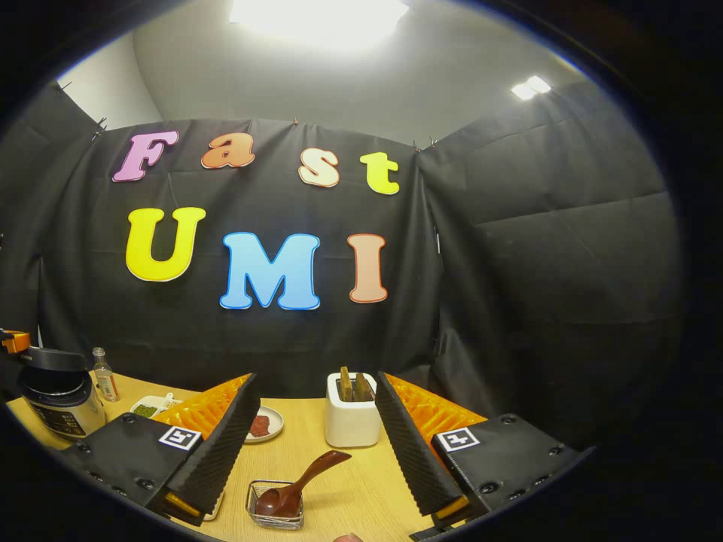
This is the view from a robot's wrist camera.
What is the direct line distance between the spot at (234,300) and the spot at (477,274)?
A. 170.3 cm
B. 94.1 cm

B

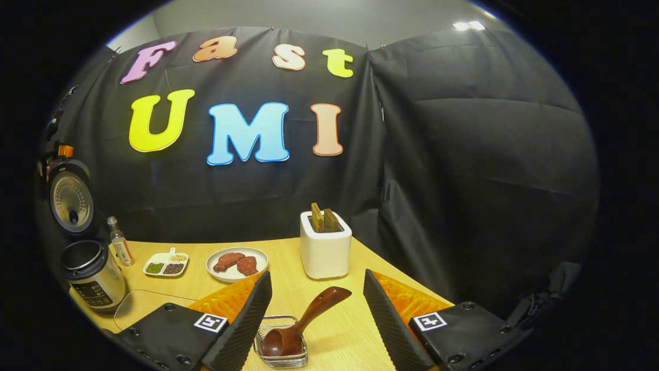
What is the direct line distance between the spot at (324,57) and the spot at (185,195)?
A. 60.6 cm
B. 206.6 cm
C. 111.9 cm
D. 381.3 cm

C

